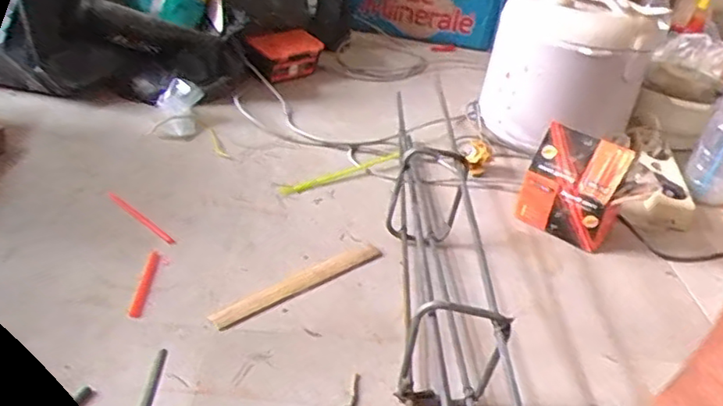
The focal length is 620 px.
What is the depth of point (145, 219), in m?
0.817
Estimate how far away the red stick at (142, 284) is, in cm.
71.2
